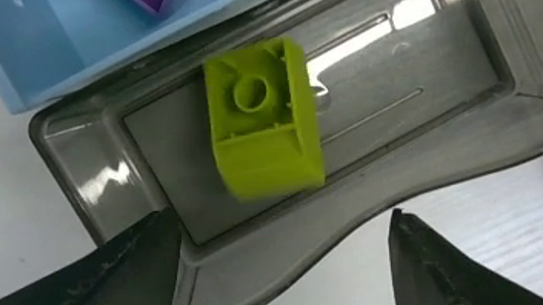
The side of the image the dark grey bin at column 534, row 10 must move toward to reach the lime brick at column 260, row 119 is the left.
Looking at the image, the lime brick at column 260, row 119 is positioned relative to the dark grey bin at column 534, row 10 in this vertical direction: down.
